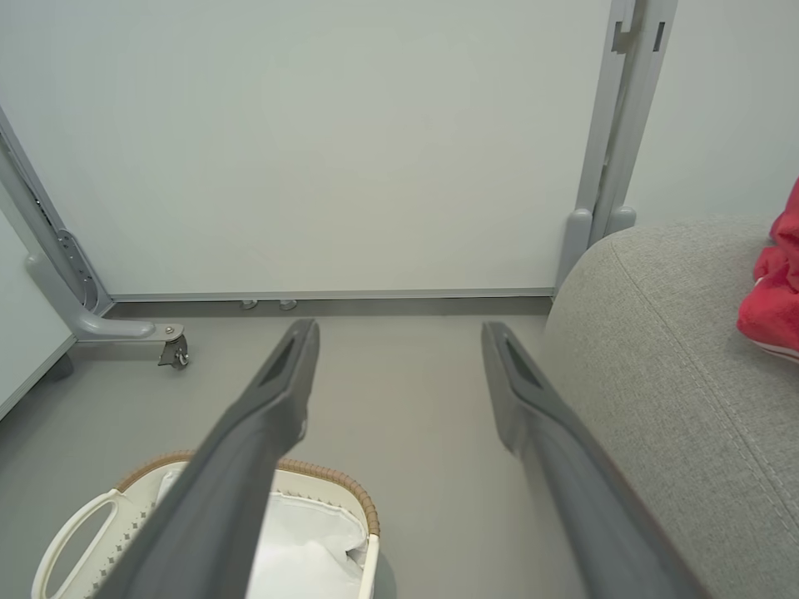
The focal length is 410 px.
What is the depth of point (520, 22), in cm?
53.9
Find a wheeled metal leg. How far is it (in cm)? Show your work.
Pixel: (95, 329)
Endpoints: (37, 286), (187, 362)
Span in the image = √((187 − 37)² + (362 − 286)²) = 168 px
True span ≈ 28.6 cm
Distance from the camera = focal length × true span / span in the image = 410 × 28.6 / 168 = 69.8 cm
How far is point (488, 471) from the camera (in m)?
0.568
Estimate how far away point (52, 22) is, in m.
0.576
